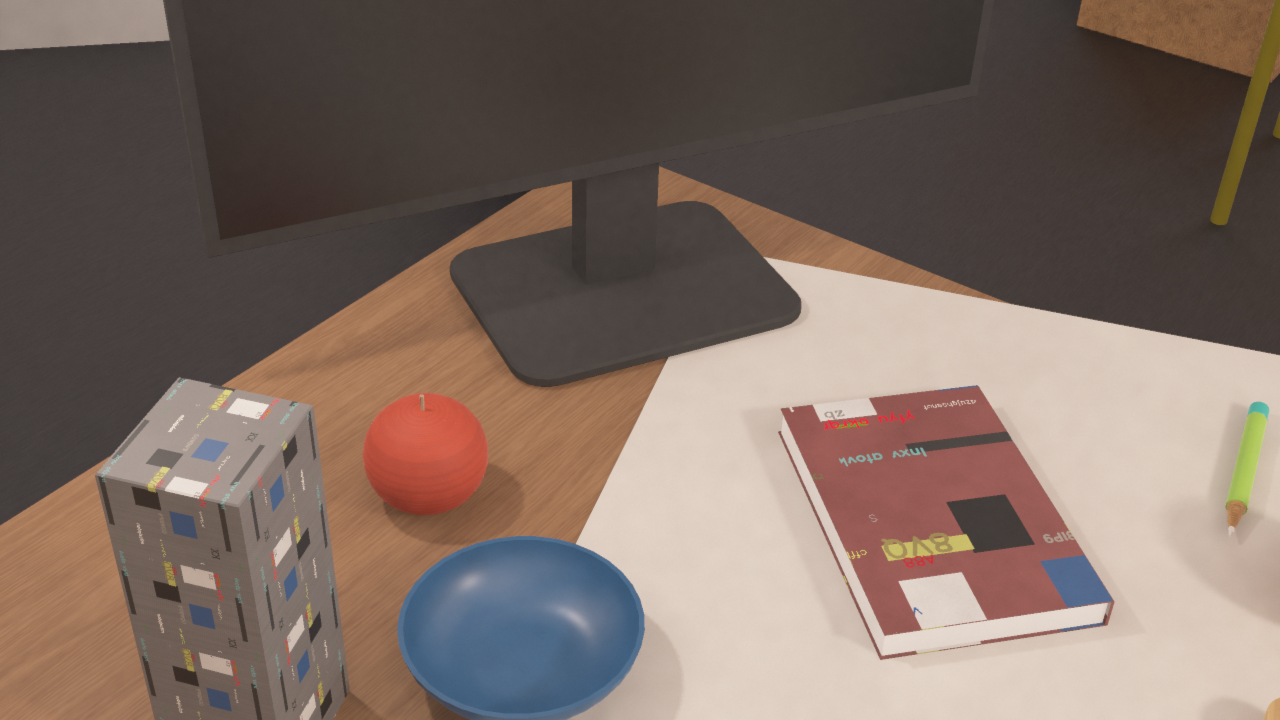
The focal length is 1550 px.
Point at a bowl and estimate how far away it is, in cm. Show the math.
Position in the image: (521, 629)
Edge pixels: (397, 628), (644, 628)
Size in pixels = 644 − 397 = 247 px
True size ≈ 13.0 cm
Distance = focal length × true size ÷ size in pixels = 1550 × 13.0 ÷ 247 = 81.6 cm
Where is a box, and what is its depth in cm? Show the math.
Position in the image: (227, 557)
Edge pixels: (117, 566), (330, 539)
Size in pixels = √((330 − 117)² + (566 − 539)²) = 215 px
True size ≈ 10.0 cm
Distance = focal length × true size ÷ size in pixels = 1550 × 10.0 ÷ 215 = 72.1 cm
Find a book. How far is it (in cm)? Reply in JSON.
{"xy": [939, 523], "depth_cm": 90.9}
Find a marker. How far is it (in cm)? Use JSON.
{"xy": [1246, 464], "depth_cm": 97.1}
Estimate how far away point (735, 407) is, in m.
1.022
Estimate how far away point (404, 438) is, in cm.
89.3
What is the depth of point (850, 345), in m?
1.081
